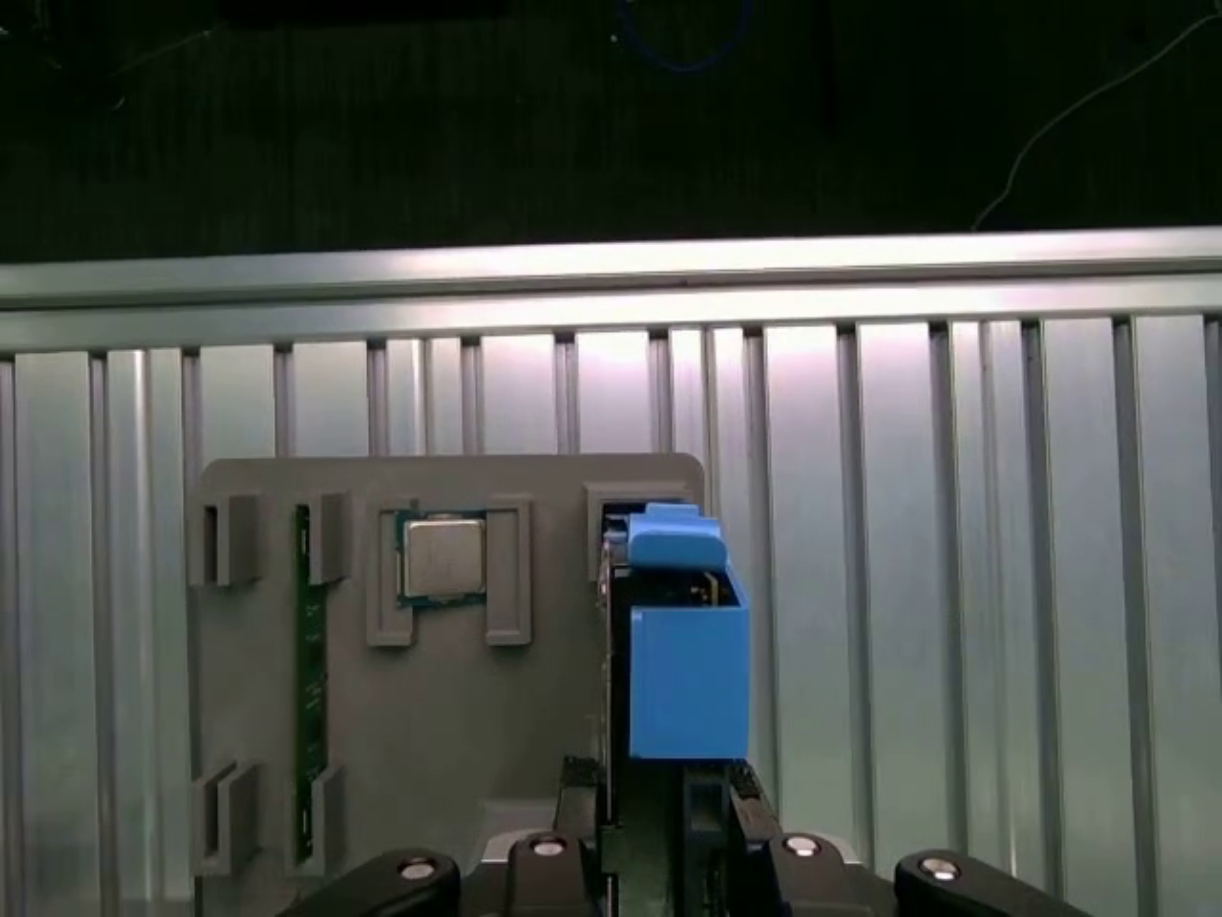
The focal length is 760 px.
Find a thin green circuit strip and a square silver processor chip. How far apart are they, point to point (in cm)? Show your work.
Thin green circuit strip: at (308, 597), depth ≈ 29.0 cm
Square silver processor chip: at (443, 549), depth ≈ 29.7 cm
Difference in the image plane ≈ 5.4 cm
Depth difference = 29.7 − 29.0 = 0.7 cm
Distance = √(difference in the image plane² + depth difference²) = √(5.4² + 0.7²) = 5.4 cm
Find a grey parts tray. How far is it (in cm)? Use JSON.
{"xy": [430, 715], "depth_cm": 30.6}
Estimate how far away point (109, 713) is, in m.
0.312
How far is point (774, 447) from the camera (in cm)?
31.7
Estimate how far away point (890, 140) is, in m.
1.149
